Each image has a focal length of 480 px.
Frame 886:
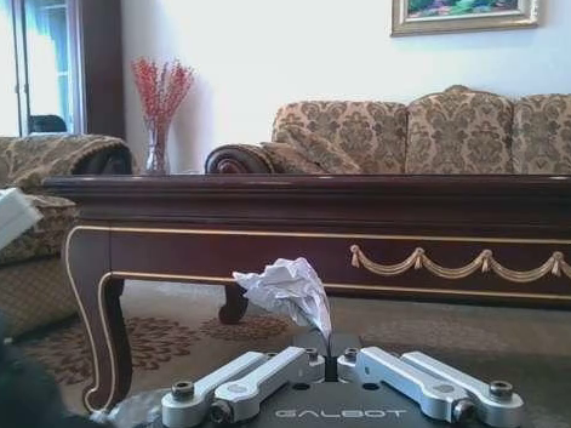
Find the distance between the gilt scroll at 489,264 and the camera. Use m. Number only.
0.78
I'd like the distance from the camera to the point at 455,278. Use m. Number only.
0.79
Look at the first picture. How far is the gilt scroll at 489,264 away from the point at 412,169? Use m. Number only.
1.75
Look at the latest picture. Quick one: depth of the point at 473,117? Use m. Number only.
2.42
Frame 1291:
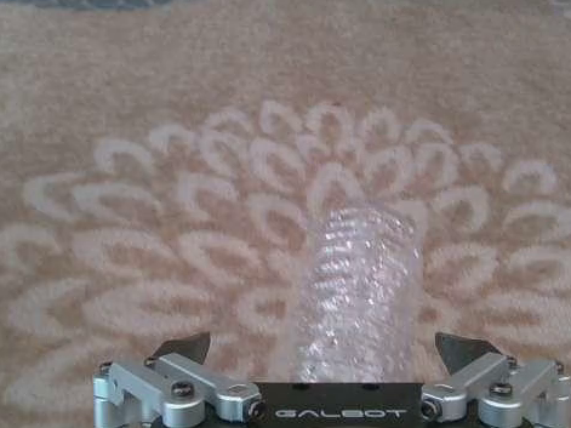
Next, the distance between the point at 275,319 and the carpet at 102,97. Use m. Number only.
0.26
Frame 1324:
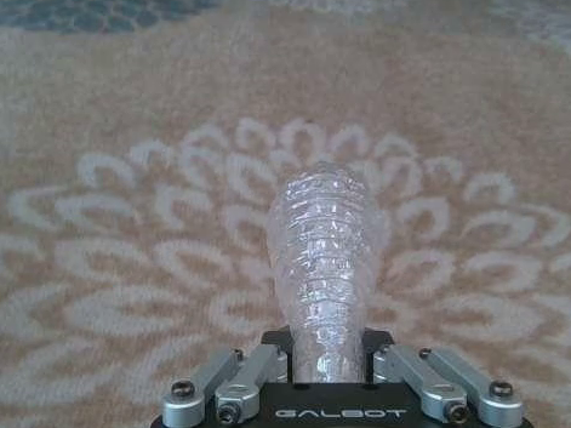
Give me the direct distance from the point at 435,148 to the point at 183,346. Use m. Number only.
0.28
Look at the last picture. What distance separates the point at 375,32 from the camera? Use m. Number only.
0.62
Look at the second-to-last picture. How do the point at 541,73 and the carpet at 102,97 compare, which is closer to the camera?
carpet at 102,97
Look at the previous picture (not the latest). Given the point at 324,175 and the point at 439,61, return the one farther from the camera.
point at 439,61
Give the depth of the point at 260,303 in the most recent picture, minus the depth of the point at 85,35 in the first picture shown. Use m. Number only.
-2.63
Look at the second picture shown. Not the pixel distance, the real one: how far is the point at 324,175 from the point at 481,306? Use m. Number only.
0.14
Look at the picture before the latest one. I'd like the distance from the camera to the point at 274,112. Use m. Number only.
0.40
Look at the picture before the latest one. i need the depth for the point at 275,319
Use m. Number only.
0.26
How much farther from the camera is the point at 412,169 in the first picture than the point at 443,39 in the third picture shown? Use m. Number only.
1.85
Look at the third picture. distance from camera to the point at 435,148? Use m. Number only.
0.42
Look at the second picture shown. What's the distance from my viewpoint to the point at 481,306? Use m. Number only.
0.27
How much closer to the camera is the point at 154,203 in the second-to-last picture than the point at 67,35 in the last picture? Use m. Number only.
0.23
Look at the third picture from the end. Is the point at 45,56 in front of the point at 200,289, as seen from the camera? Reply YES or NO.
NO
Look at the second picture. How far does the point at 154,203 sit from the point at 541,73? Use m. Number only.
0.42
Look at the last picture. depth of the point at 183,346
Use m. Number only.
0.26
